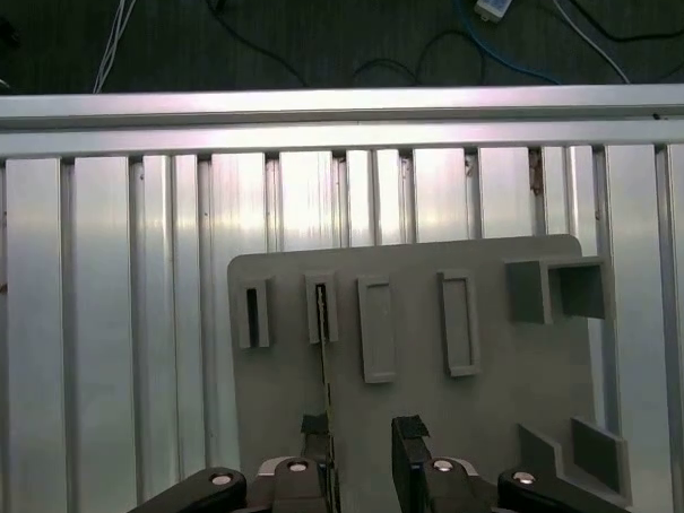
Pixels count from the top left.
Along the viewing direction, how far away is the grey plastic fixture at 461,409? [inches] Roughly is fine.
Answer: It's 10 in away.
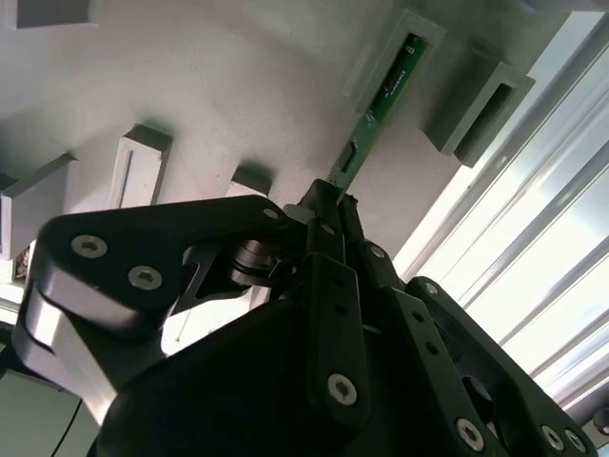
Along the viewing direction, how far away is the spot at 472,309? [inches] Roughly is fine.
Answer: It's 9 in away.
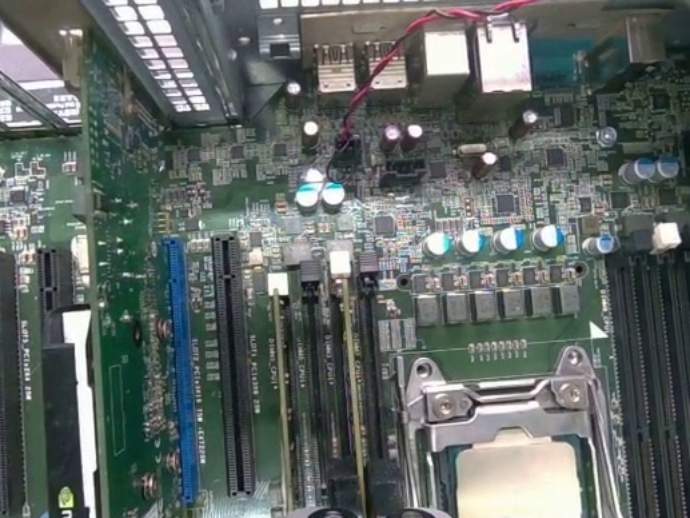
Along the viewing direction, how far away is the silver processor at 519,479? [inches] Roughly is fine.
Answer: It's 7 in away.
